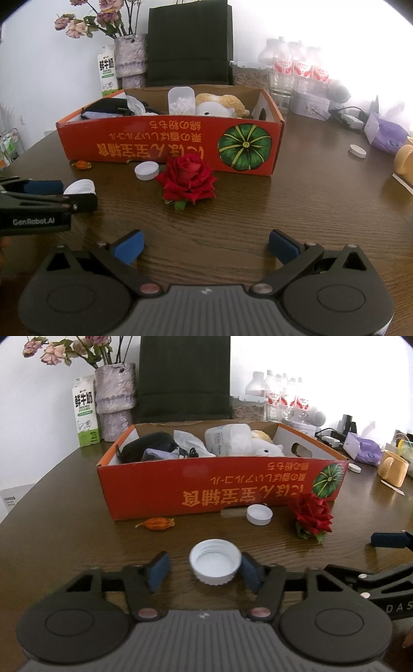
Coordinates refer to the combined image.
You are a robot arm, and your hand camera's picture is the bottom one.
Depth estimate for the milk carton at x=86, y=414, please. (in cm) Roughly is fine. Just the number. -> 46
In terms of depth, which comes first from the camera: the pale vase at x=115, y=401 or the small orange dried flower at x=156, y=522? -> small orange dried flower
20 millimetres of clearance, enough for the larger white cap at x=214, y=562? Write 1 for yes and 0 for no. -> 0
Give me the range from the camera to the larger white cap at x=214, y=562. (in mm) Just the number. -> 150
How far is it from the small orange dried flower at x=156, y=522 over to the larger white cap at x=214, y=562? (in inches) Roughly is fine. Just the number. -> 3
